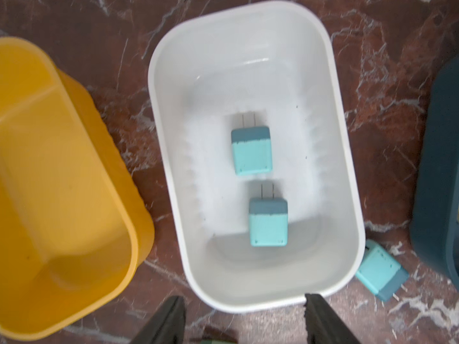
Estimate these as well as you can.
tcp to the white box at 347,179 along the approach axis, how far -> 10.9 centimeters
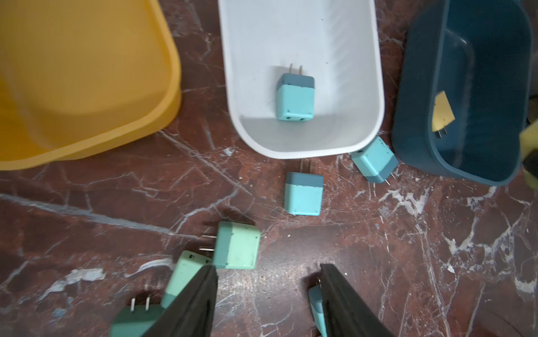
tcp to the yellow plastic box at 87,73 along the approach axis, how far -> 14.7 centimeters
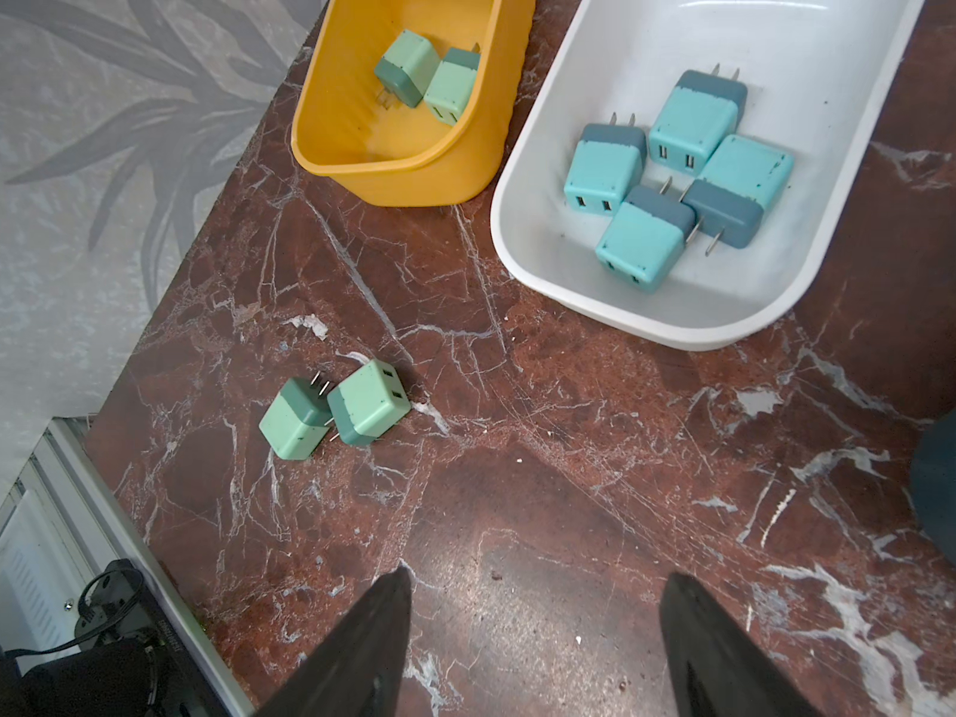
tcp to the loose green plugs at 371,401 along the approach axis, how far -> 17.2 centimeters
